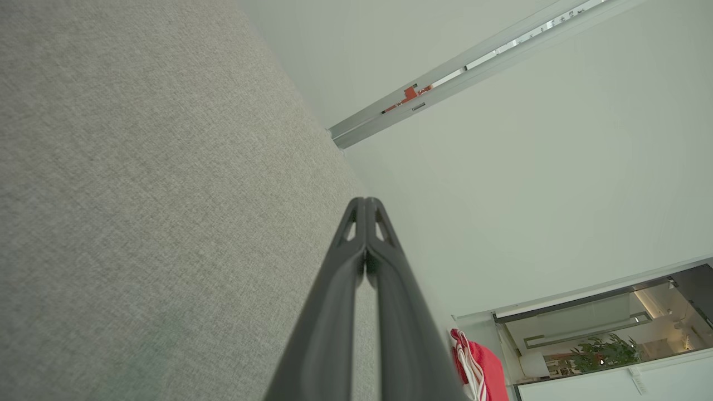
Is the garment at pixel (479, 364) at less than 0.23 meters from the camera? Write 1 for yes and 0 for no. 0
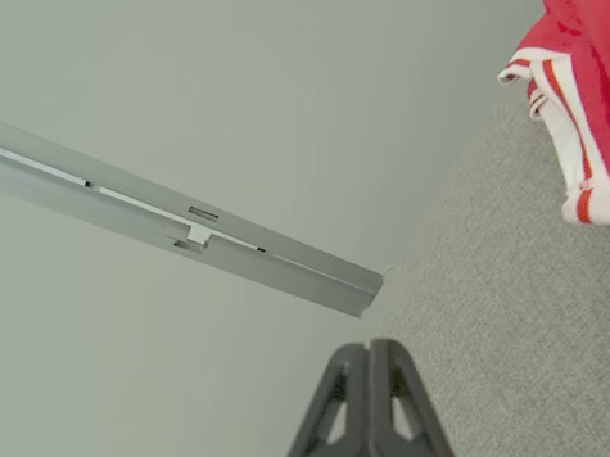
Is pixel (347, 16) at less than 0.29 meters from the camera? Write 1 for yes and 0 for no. 0
